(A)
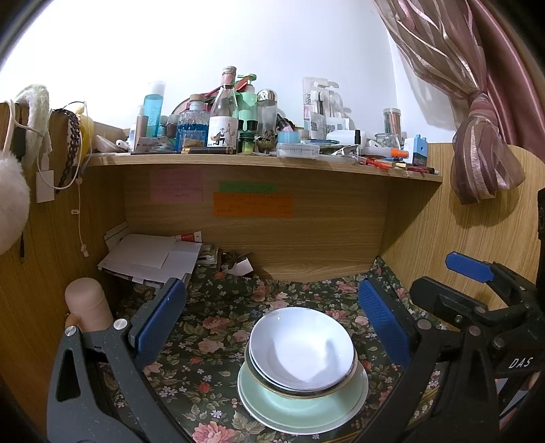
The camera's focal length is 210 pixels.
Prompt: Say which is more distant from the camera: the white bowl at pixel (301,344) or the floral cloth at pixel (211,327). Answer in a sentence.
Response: In terms of distance to the camera, between the white bowl at pixel (301,344) and the floral cloth at pixel (211,327) the larger belongs to the floral cloth.

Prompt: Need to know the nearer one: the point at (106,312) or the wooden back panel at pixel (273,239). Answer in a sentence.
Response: In the depth comparison of the point at (106,312) and the wooden back panel at pixel (273,239), the closer one is the point at (106,312).

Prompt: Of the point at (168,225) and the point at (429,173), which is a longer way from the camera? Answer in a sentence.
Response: Of the point at (168,225) and the point at (429,173), the more remote from the camera is the point at (168,225).

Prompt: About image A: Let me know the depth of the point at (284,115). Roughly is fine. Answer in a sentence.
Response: Measured from the camera, the point at (284,115) is 51 cm away.

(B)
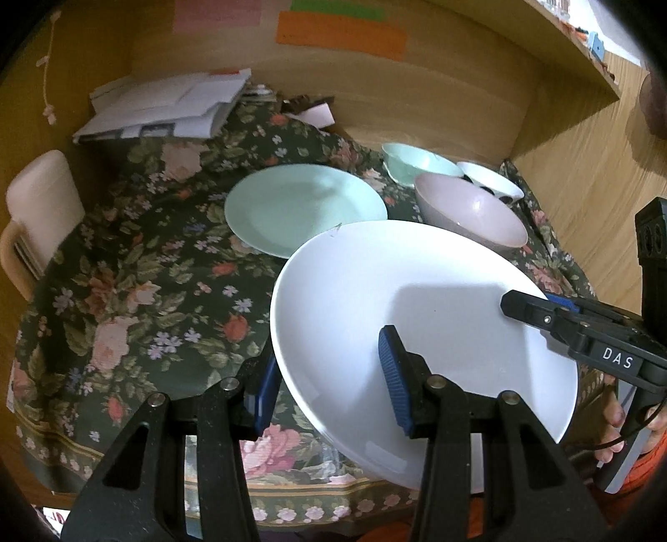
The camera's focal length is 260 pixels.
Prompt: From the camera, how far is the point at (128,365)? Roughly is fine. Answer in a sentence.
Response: The distance from the camera to the point at (128,365) is 14 cm.

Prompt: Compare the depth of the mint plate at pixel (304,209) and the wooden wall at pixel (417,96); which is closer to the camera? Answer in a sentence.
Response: Between the mint plate at pixel (304,209) and the wooden wall at pixel (417,96), the one more in the foreground is the mint plate.

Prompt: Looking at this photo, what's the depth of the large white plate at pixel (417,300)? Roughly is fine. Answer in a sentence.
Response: From the look of it, the large white plate at pixel (417,300) is 16 cm from the camera.

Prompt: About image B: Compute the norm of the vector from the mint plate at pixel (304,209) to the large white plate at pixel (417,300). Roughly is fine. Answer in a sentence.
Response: The estimated distance from the large white plate at pixel (417,300) to the mint plate at pixel (304,209) is 19 cm.

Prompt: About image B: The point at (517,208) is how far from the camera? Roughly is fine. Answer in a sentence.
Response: From where the picture was taken, the point at (517,208) is about 44 cm away.

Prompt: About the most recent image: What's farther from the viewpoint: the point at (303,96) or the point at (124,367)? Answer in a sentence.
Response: Between the point at (303,96) and the point at (124,367), the more distant from the lens is the point at (303,96).

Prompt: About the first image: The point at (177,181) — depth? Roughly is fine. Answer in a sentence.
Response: From the lens, the point at (177,181) is about 49 cm away.

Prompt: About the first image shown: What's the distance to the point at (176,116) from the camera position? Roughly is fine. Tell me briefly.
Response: The point at (176,116) is at a depth of 40 cm.

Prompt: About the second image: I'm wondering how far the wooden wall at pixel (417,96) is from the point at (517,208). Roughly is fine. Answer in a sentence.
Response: A straight line from the point at (517,208) to the wooden wall at pixel (417,96) would be 32 cm long.

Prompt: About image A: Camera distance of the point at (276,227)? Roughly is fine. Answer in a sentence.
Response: From where the picture was taken, the point at (276,227) is about 57 cm away.

